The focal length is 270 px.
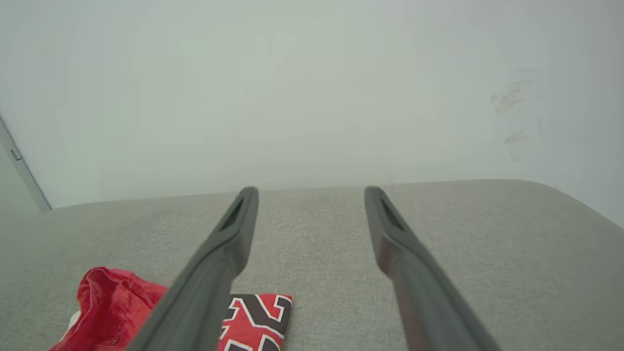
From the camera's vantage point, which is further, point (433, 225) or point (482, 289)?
point (433, 225)

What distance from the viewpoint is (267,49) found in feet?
2.000

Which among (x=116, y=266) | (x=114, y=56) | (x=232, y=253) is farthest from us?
(x=114, y=56)

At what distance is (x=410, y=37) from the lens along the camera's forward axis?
0.564 metres

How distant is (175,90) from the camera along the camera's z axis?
26.59 inches

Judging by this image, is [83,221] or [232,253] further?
[83,221]

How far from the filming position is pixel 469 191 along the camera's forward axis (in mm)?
446

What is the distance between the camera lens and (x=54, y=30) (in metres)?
0.654

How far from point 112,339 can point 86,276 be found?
0.233 ft

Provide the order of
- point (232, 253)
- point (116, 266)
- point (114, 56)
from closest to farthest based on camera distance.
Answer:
1. point (232, 253)
2. point (116, 266)
3. point (114, 56)

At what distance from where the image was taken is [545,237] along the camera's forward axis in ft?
1.052

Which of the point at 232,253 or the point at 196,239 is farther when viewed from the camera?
the point at 196,239

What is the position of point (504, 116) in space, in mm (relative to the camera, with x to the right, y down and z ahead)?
(431, -133, 600)

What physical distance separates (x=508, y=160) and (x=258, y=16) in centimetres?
66.4

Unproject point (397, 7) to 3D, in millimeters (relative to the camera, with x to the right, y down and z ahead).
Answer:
(174, -343, 547)

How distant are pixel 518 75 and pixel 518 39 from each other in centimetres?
7.3

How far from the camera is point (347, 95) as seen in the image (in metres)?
0.626

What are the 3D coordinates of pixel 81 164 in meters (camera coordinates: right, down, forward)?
(-0.718, -0.034, 0.810)

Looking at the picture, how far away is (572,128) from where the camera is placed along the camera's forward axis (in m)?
0.589

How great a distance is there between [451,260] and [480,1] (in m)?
0.523

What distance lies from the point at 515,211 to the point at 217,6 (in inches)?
26.97

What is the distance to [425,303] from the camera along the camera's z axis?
0.211ft

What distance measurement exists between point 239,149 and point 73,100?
0.497 metres
